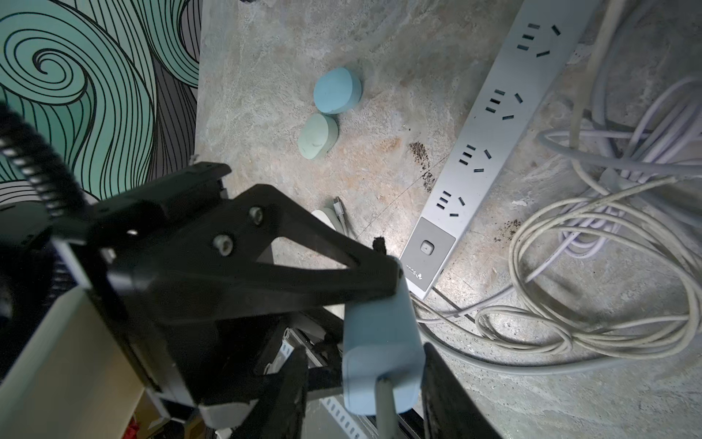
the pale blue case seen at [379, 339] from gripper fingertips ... 2.0 cm.
